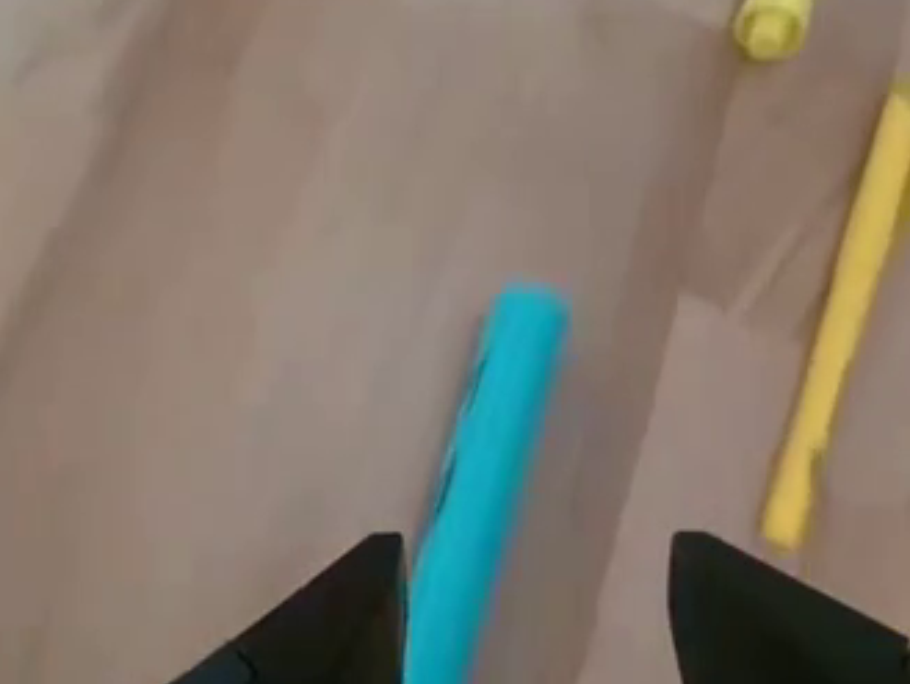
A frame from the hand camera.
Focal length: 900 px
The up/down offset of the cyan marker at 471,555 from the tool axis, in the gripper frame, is 1.3 inches down.
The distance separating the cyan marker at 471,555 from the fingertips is 3.0 inches.
